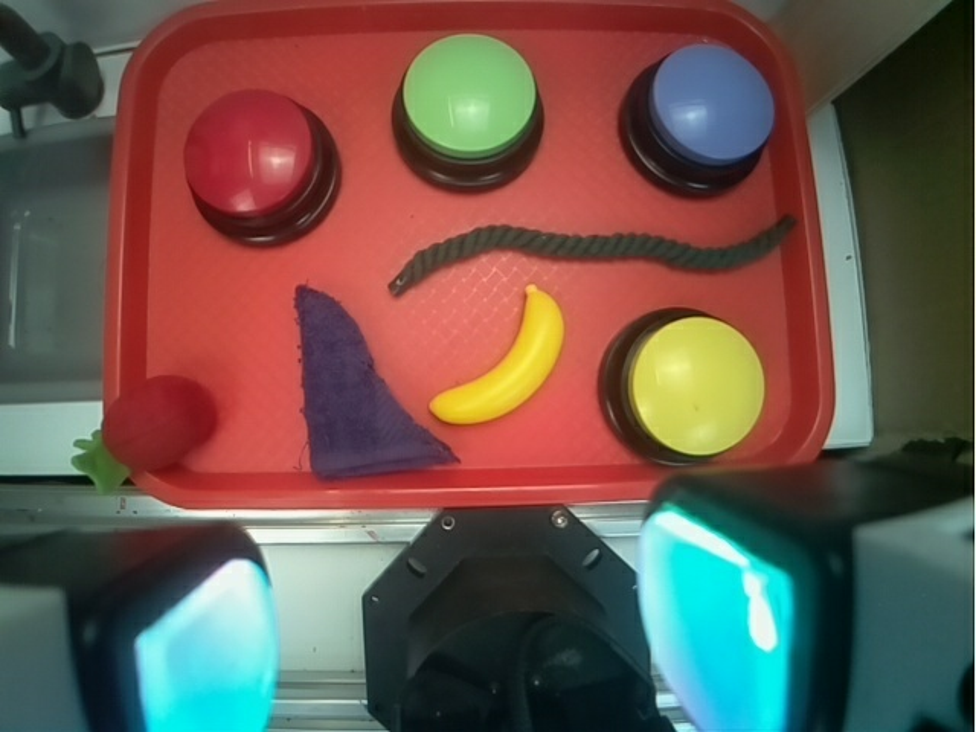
Question: So how far is the tray @ (199, 308) from the green button @ (468, 84)?
A. 62.2 centimeters
B. 10.8 centimeters
C. 19.4 centimeters
D. 34.7 centimeters
Answer: C

Question: Let's figure out how wide the green button @ (468, 84) is.
A. 6.9 centimeters
B. 15.2 centimeters
C. 3.2 centimeters
Answer: A

